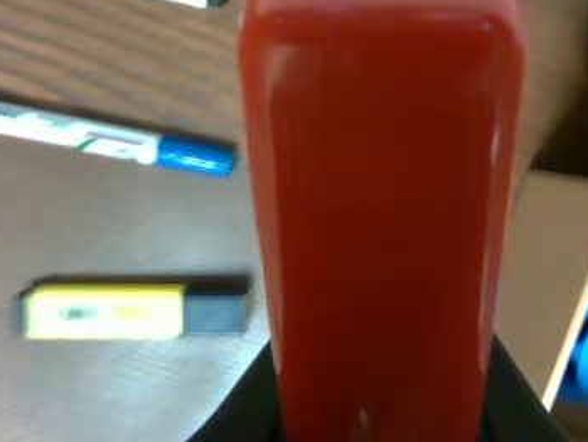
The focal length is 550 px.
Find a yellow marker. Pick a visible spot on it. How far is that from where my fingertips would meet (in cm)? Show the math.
Where the fingertips would meet: pixel (365, 346), depth ≈ 9.5 cm
Yellow marker: pixel (73, 311), depth ≈ 27.4 cm
Forward = object depth - fingertip depth = 27.4 - 9.5 = 17.9 cm
Right of the fingertips ≈ -15.0 cm
Down from the fingertips ≈ 4.7 cm
Total distance = √(forward² + right² + down²) = √(17.9² + (-15.0)² + 4.7²) = 23.8 cm
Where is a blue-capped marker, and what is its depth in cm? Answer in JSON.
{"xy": [88, 135], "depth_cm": 27.2}
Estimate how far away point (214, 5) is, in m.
0.286
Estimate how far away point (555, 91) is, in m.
0.309
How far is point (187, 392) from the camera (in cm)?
29.6
